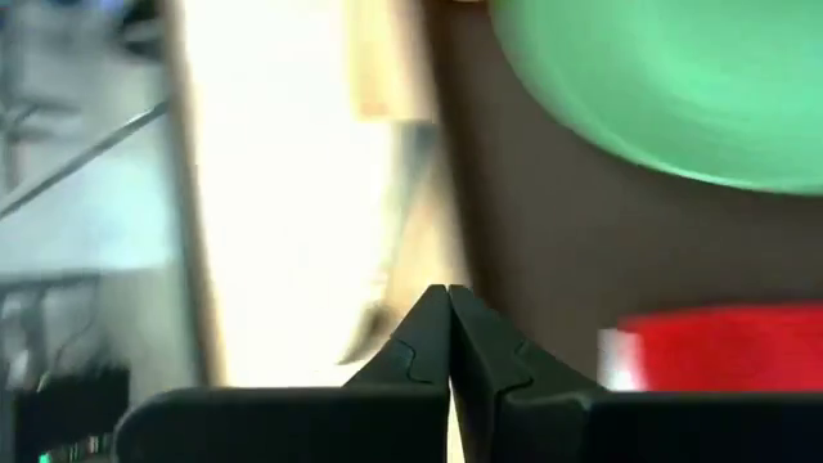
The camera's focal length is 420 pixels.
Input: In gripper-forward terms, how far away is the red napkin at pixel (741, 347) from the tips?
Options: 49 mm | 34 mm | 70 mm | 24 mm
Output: 70 mm
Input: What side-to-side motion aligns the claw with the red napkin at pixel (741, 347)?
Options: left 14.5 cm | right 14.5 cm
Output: right 14.5 cm
